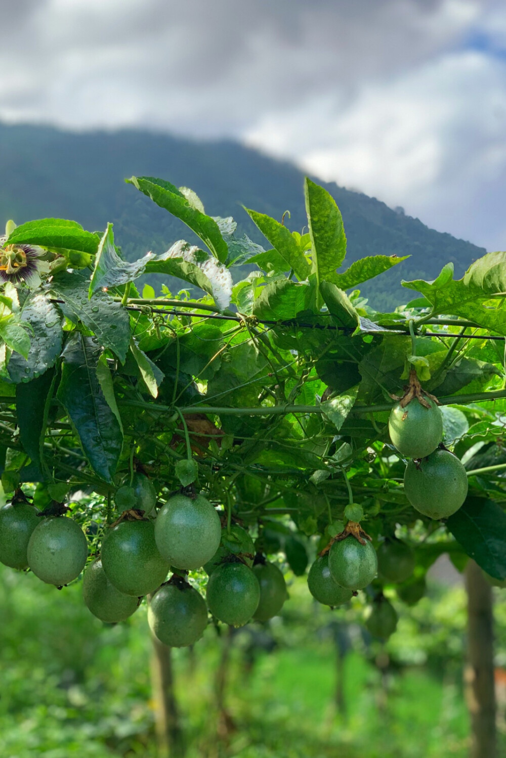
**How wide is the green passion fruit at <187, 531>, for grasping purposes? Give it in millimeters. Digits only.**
56

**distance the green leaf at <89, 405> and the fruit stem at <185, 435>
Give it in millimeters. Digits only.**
90

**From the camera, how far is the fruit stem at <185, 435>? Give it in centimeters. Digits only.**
91.9

